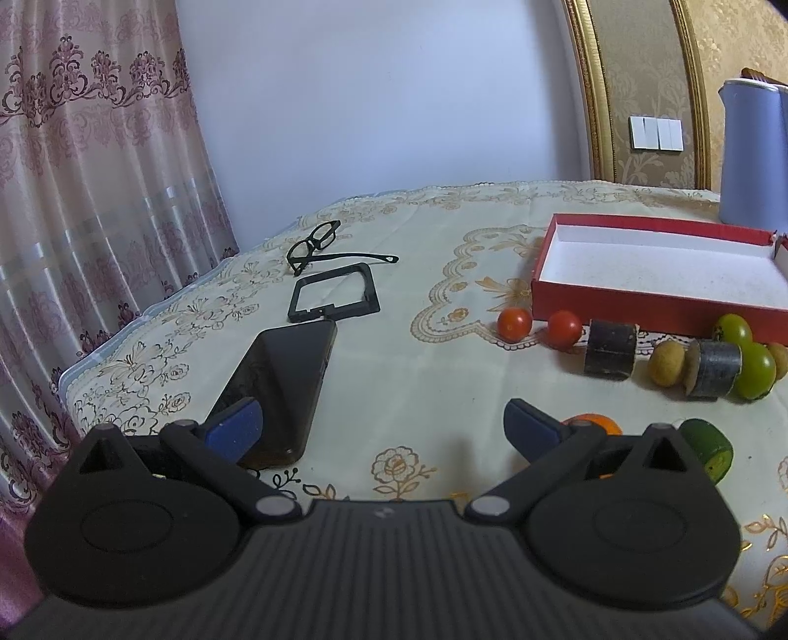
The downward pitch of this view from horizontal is 30 degrees.
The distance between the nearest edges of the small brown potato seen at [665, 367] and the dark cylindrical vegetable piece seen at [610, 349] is 1.2 centimeters.
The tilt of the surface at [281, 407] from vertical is 86 degrees.
